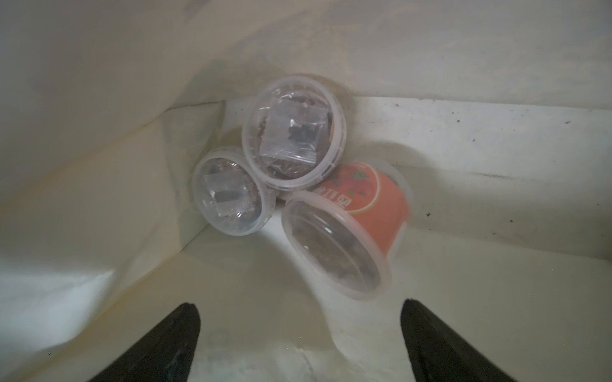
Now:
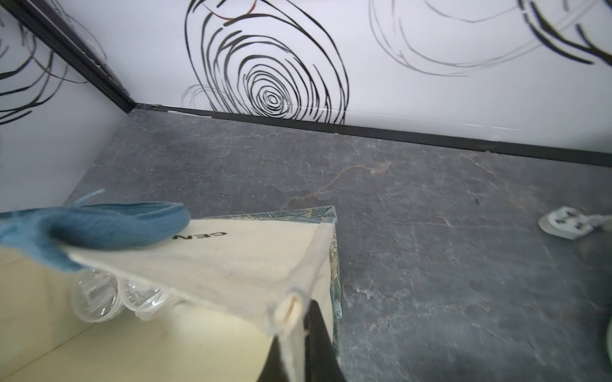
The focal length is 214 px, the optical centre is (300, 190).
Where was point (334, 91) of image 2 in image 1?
out of view
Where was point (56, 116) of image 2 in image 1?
out of view
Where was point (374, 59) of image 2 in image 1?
out of view
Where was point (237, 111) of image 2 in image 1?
out of view
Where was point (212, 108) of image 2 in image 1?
out of view
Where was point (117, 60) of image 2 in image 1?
out of view
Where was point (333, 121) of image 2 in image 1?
out of view
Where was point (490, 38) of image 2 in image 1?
out of view
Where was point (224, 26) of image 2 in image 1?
out of view
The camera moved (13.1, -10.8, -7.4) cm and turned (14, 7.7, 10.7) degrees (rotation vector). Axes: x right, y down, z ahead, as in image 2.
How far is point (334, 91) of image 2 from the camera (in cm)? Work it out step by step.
Same point in image 1: out of view, so can't triangulate
Depth: about 36.6 cm
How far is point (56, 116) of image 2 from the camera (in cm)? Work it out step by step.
Same point in image 1: out of view, so can't triangulate
Depth: about 46.4 cm
